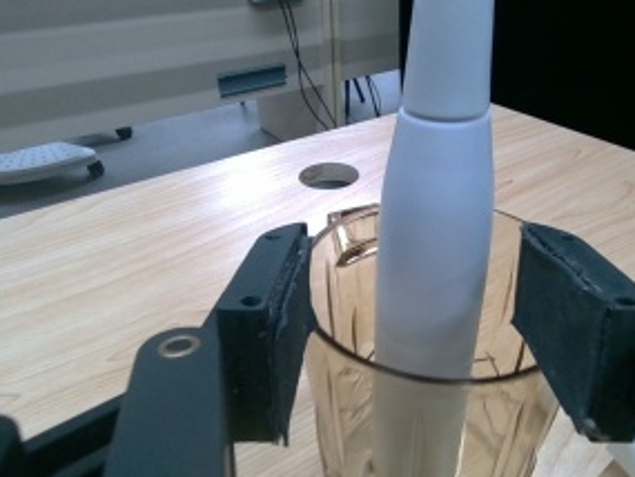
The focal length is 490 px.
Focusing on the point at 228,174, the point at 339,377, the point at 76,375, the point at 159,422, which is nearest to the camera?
the point at 159,422

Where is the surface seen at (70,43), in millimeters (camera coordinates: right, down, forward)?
(-548, -436, 1127)

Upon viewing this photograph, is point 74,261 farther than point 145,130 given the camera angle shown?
No

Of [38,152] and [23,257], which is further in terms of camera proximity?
[38,152]

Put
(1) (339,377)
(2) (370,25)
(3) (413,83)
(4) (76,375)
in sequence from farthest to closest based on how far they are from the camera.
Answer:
(2) (370,25), (4) (76,375), (1) (339,377), (3) (413,83)

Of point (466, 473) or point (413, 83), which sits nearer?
point (413, 83)

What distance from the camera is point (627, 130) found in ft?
3.254

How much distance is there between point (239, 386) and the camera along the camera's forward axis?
0.075 meters

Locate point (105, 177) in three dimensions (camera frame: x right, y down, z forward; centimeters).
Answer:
(-69.5, -20.4, 167.1)

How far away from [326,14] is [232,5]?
272 mm

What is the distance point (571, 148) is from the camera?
0.424 m

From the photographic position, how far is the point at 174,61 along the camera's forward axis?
1.259 m

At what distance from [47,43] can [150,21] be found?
22.6cm

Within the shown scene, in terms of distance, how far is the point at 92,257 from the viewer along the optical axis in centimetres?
32.0

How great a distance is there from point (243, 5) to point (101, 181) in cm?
76.4

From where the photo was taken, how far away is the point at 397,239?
3.88 inches

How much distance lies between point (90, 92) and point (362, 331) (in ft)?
4.023

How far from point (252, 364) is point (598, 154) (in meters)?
0.435

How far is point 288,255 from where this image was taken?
8.9 cm

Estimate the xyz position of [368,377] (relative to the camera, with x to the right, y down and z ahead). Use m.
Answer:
(0.011, 0.030, 0.105)

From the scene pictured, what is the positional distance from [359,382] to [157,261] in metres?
0.231

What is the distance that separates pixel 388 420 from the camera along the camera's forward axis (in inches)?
4.31

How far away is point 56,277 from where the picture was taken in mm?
304
